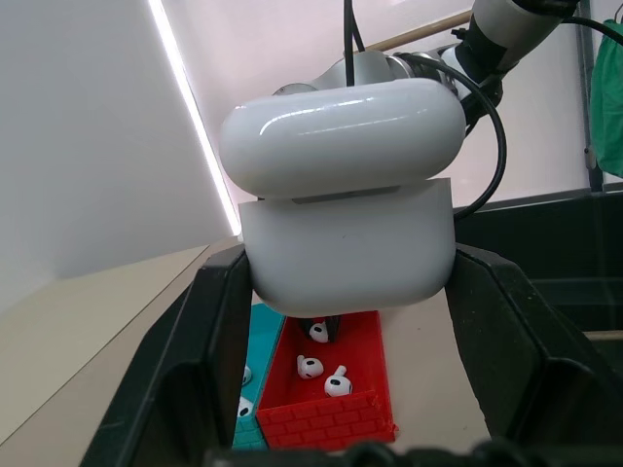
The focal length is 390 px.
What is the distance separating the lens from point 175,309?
70 millimetres

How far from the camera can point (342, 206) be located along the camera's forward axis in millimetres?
86

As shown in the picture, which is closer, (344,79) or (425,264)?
(425,264)

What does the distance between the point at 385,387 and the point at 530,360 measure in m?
0.202

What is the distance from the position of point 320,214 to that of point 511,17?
0.873ft

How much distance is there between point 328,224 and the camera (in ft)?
0.284

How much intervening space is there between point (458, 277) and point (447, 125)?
35mm

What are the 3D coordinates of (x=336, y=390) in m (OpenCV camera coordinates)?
(0.016, 0.100, 0.248)

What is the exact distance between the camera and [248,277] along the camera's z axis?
9.3cm

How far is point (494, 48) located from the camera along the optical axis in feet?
0.945

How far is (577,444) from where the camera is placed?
0.196 feet

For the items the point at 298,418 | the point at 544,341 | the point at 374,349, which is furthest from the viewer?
the point at 374,349

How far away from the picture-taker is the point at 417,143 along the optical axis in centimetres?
7.6

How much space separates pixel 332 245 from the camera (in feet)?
0.286

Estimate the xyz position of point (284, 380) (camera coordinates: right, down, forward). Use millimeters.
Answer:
(-19, 103, 274)

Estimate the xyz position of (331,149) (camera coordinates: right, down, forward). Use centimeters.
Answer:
(0.4, -1.7, 7.6)

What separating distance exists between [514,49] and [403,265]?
0.911 feet

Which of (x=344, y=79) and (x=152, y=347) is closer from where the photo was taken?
(x=152, y=347)

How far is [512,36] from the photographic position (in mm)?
273

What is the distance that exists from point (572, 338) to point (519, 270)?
0.017 meters

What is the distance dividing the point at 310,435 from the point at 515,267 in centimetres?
18.4

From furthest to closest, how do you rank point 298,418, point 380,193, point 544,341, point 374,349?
1. point 374,349
2. point 298,418
3. point 380,193
4. point 544,341

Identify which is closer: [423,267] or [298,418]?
[423,267]
